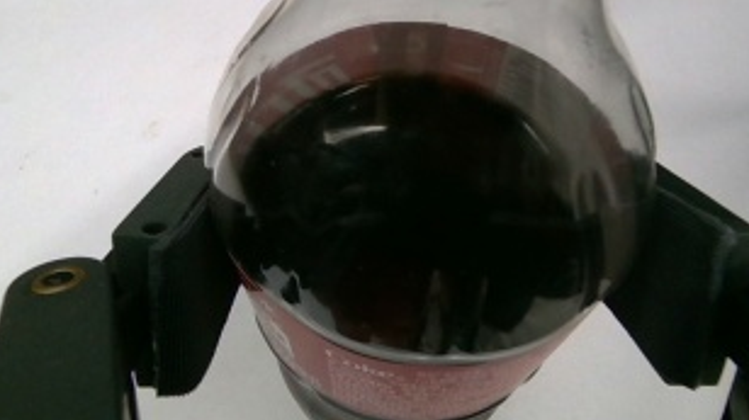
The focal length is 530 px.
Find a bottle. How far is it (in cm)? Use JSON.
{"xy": [431, 144], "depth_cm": 6.5}
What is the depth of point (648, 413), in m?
0.205
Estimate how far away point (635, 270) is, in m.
0.092
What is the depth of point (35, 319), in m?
0.063
